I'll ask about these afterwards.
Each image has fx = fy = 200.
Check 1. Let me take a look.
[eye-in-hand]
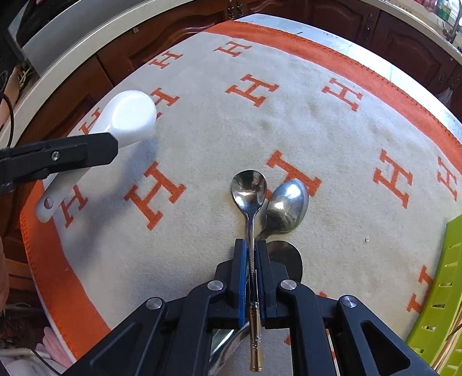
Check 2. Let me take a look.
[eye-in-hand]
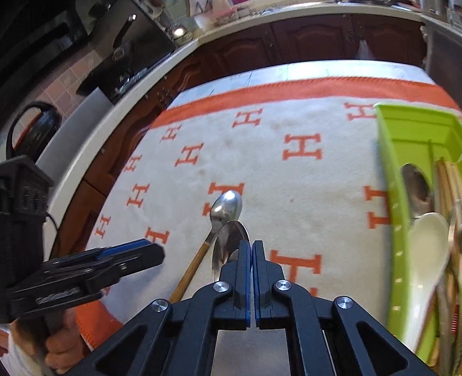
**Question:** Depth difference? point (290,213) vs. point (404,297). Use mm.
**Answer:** 112 mm farther.

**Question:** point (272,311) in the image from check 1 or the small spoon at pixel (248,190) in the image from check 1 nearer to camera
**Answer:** Should be point (272,311) in the image from check 1.

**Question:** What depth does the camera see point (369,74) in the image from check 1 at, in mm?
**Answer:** Its depth is about 207 mm.

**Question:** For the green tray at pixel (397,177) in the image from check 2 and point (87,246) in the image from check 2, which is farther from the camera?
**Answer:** Point (87,246) in the image from check 2 is further.

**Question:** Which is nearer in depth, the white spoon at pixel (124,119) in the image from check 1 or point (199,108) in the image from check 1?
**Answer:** Closer: the white spoon at pixel (124,119) in the image from check 1

